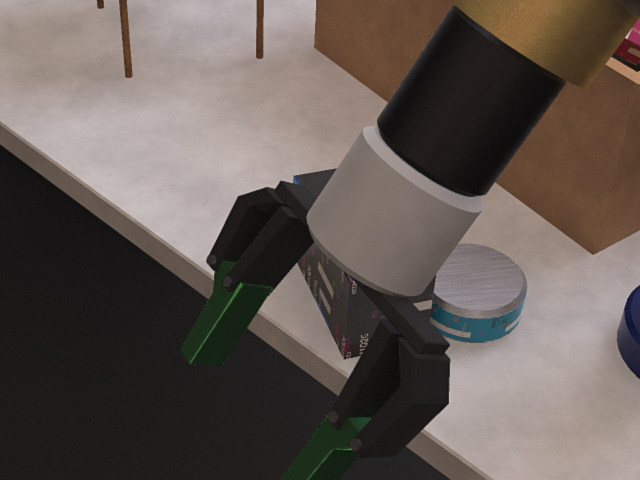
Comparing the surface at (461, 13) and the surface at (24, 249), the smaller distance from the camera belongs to the surface at (461, 13).
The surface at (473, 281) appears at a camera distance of 34.0 in.
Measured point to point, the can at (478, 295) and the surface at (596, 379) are 4.2 in apart.
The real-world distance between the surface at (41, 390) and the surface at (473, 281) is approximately 47.9 in.
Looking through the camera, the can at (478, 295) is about 33.6 in away.
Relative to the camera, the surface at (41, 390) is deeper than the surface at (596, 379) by 41.9 in.
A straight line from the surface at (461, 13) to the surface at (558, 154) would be 21.8 in long.
